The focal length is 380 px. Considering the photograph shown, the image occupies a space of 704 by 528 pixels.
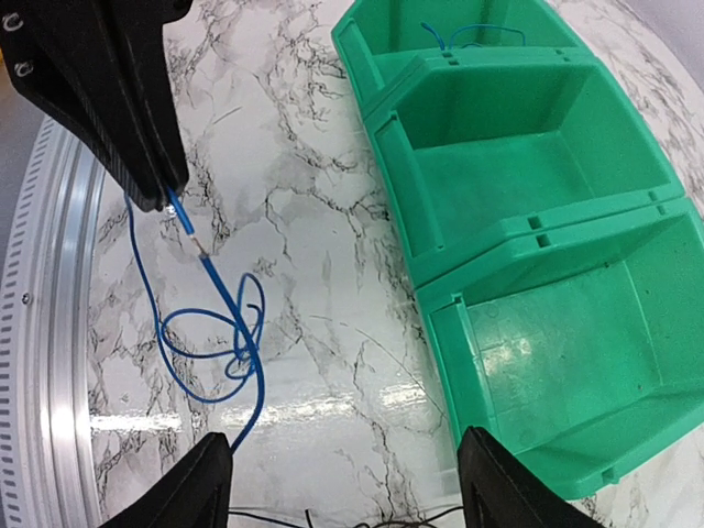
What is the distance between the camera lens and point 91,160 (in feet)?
0.995

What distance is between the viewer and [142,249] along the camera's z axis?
10.23 inches

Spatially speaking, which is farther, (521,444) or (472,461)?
(521,444)

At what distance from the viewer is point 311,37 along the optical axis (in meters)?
0.338

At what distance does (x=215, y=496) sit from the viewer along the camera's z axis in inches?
3.16

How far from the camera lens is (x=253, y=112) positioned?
0.302 m

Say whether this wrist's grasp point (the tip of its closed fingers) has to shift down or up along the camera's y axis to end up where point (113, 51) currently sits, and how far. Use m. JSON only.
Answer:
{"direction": "up", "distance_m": 0.094}

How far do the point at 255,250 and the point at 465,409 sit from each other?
16.6 cm

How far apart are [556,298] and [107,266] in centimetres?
32.6

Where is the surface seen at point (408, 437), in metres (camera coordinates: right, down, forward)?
(0.038, 0.103, 0.203)

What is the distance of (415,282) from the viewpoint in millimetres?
203

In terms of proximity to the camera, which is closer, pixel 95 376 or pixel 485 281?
pixel 485 281

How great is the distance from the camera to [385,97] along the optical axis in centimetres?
23.1

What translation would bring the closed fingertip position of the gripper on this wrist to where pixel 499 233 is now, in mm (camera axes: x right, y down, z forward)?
(70, -64, 69)

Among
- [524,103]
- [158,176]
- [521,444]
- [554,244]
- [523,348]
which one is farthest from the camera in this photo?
[524,103]

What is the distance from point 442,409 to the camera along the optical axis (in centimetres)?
20.8

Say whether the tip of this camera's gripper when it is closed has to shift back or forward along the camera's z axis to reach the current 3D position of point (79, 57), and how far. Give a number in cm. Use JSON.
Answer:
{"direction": "back", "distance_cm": 3.9}

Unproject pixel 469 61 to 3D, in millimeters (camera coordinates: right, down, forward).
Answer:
(77, -123, 202)

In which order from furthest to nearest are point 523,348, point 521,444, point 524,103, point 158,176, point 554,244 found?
point 524,103, point 523,348, point 521,444, point 554,244, point 158,176

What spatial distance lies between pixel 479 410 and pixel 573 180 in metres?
0.198

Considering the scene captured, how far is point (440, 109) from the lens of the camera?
0.232 m

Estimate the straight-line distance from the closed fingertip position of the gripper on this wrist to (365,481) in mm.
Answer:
127

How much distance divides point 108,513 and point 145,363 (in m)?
0.116

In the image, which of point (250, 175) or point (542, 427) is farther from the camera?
point (250, 175)

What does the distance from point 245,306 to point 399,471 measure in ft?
0.459

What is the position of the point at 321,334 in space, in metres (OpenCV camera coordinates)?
(-0.013, 0.045, 0.229)

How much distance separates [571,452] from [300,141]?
27.8 cm
